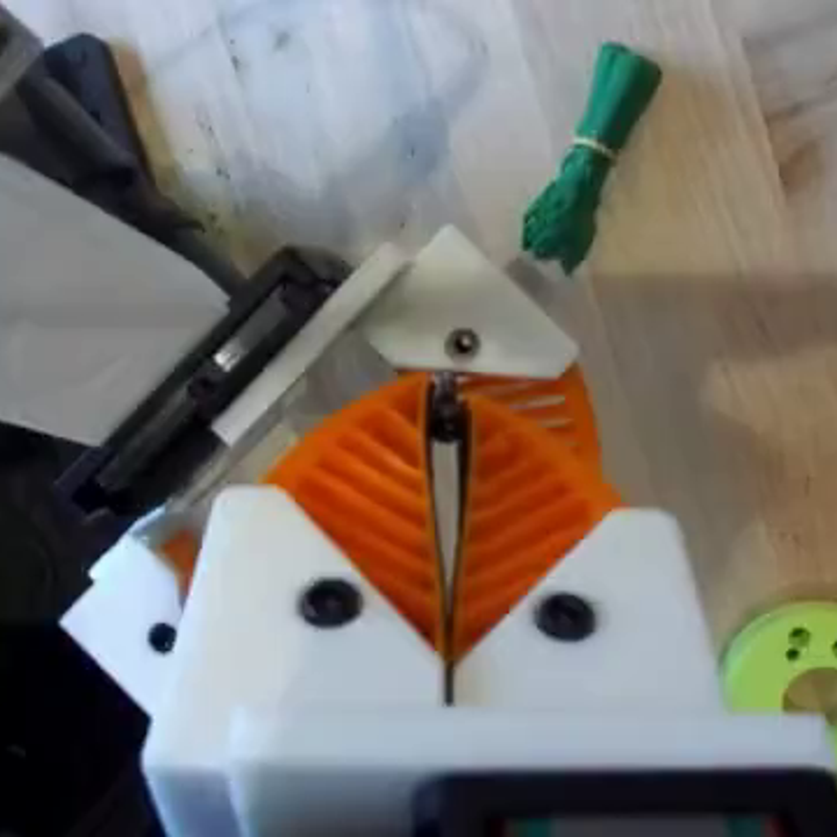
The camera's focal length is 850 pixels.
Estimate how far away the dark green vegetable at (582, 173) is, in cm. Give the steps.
Real span ≈ 9.6 cm
Endpoints: (544, 261), (636, 52)
Apparent span = √((636 − 544)² + (261 − 52)²) = 228 px
Distance = focal length × real span / apparent span = 850 × 9.6 / 228 = 35.8 cm
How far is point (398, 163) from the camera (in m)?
0.413
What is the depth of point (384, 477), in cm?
17.1
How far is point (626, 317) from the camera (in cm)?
40.2
